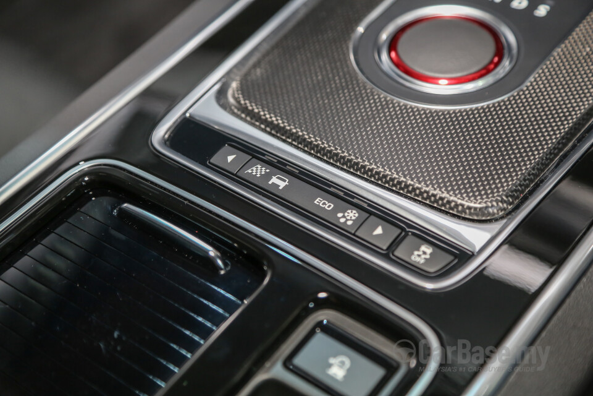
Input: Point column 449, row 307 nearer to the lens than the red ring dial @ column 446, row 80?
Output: yes
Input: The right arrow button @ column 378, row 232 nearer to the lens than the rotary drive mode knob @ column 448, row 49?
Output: yes
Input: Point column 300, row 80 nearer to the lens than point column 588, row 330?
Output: no
